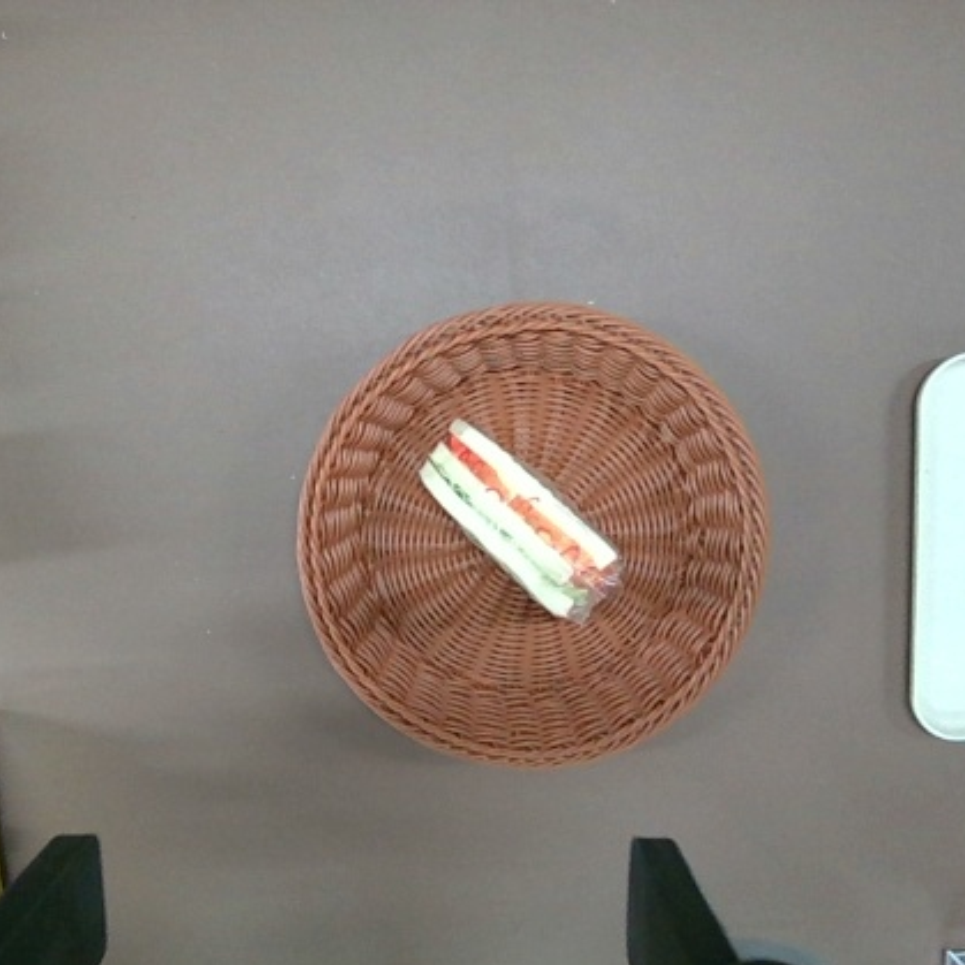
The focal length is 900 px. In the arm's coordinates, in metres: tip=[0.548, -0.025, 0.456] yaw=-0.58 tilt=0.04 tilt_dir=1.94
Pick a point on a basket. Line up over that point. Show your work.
Basket: pixel (441, 643)
Going straight down, the gripper lands at: (440, 549)
Offset right in the picture ~ 0.000 m
Offset up in the picture ~ -0.066 m
Picture right, in the arm's axes = (cos(yaw), sin(yaw)) = (cos(-0.58), sin(-0.58)) = (0.836, -0.548)
Picture up, in the arm's axes = (-sin(yaw), cos(yaw)) = (0.548, 0.836)
Move = offset right * picture right + offset up * picture up = 0.000 * (0.836, -0.548) + (-0.066) * (0.548, 0.836) = (-0.036, -0.055) m
New position = tip + move = (0.548, -0.025) + (-0.036, -0.055) = (0.512, -0.080) m
Distance to move = sqrt((-0.036)**2 + (-0.055)**2) = 0.066 m
Lined up to begin with (within 0.02 m)? 0.066 >= 0.02, so no
